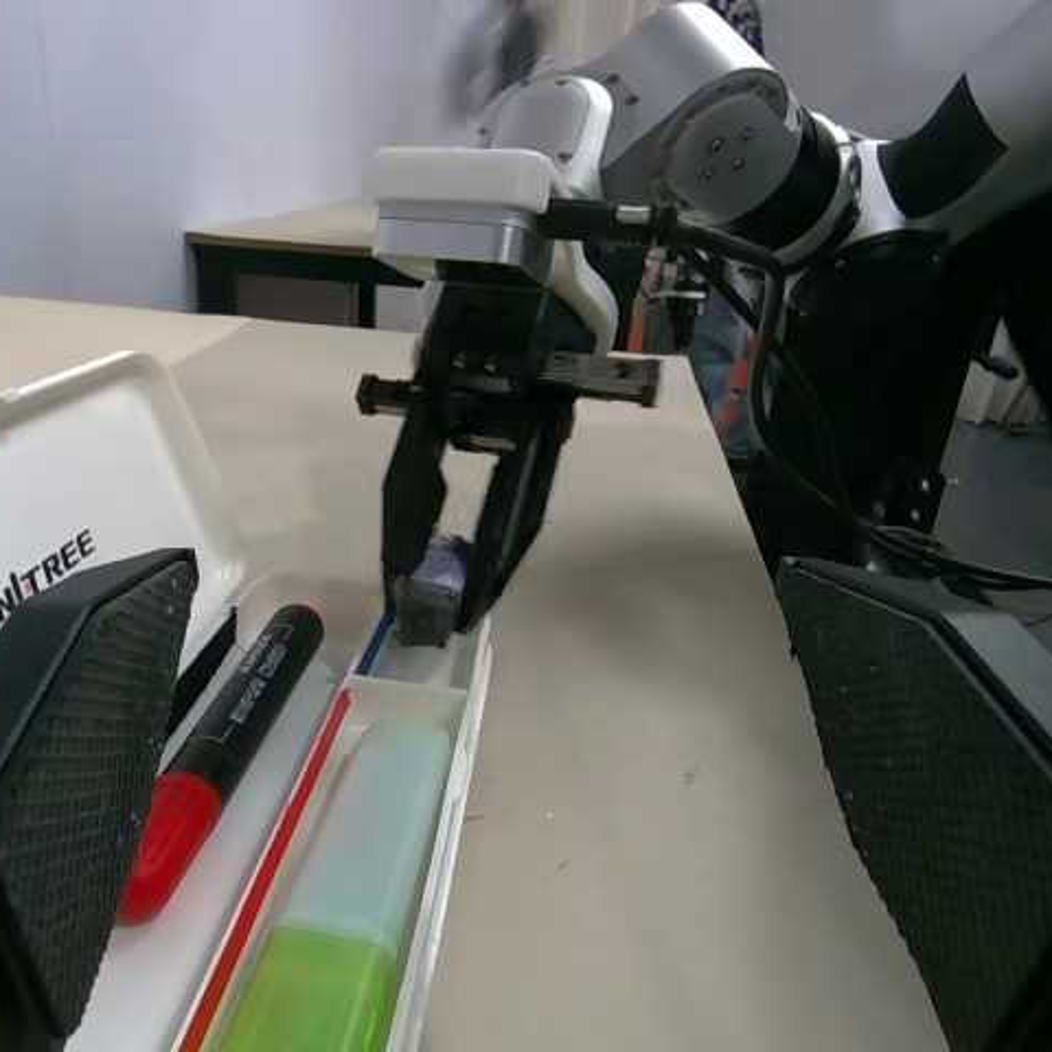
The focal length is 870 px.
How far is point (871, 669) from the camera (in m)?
0.083
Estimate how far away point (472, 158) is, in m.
0.200
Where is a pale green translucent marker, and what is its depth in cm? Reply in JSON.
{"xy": [323, 985], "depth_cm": 16.2}
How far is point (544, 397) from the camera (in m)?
0.265
